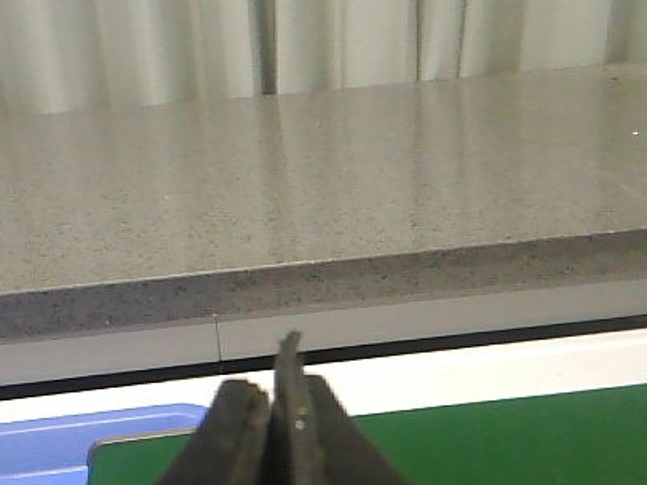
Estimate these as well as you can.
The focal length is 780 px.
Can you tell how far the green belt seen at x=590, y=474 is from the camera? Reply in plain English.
16.5 in.

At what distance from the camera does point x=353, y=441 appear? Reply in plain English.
Point x=353, y=441 sits about 3.7 in away.

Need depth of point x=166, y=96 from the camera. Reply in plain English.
Its depth is about 48.3 in.

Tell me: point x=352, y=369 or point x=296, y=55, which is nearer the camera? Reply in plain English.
Point x=352, y=369 is in front.

